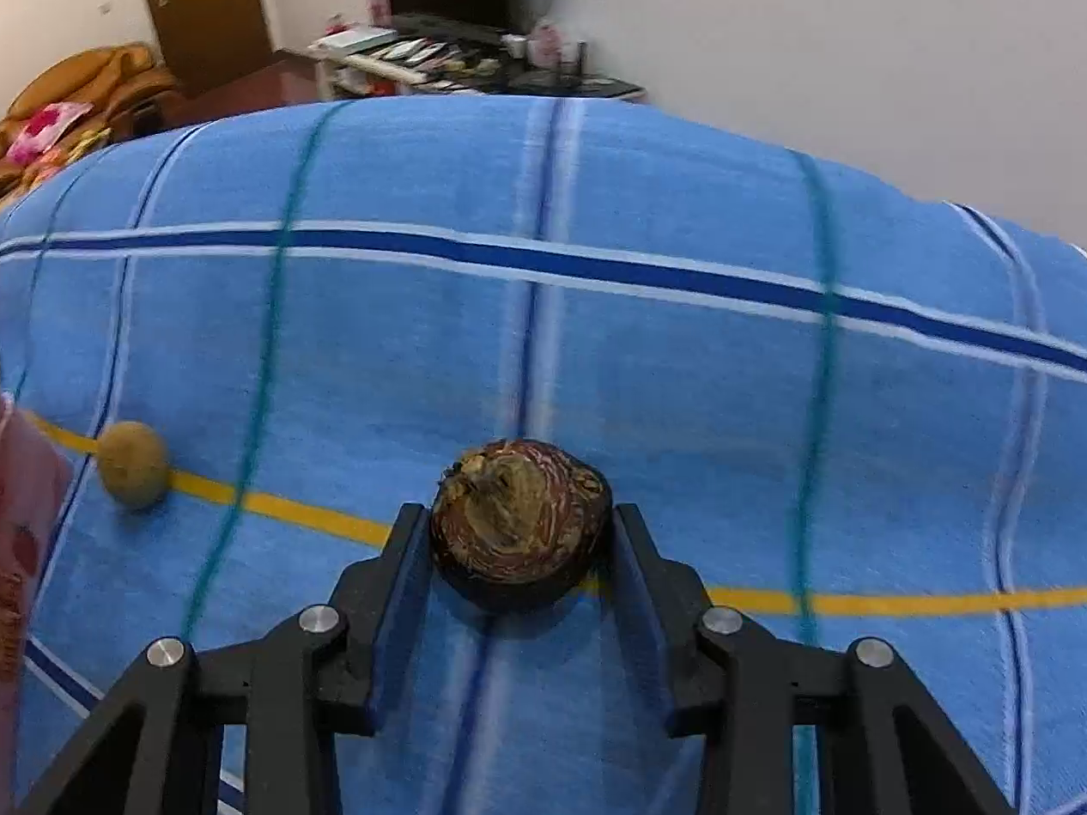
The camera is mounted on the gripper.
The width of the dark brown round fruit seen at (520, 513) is 3.6 centimeters.
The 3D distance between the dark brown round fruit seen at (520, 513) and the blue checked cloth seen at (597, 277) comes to 6.3 centimeters.
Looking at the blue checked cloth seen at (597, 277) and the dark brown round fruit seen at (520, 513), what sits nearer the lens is the dark brown round fruit.
